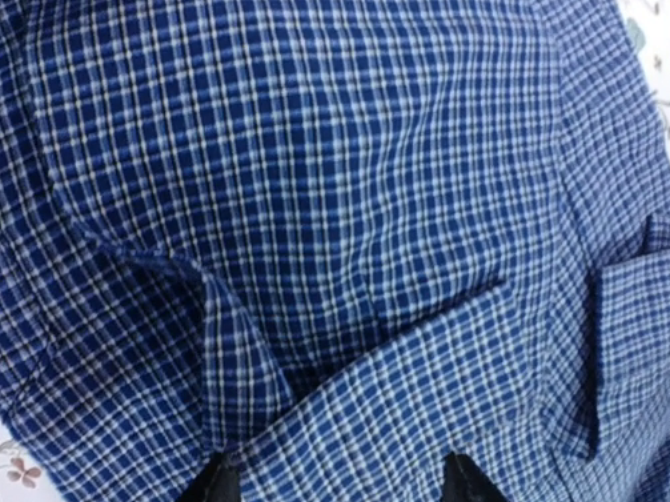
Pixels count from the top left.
From the fingertips, how far forward (along the gripper axis) is the fabric at 312,204?
(1) 2.5 cm
(2) 4.6 cm
Answer: 2
Say the move that gets the fingers lined up with the fabric at 312,204.
(1) left by 0.7 cm, down by 4.7 cm
(2) left by 0.7 cm, up by 4.7 cm
Answer: 2
